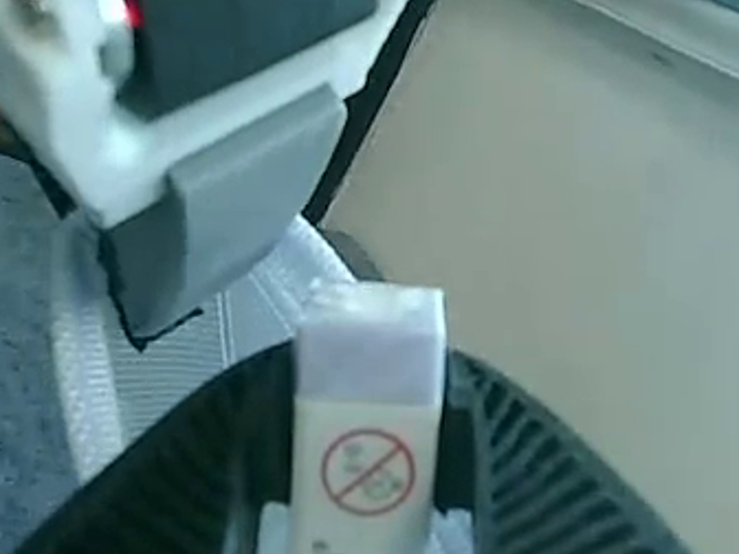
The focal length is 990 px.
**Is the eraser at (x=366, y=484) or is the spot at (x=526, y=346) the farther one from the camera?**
the spot at (x=526, y=346)

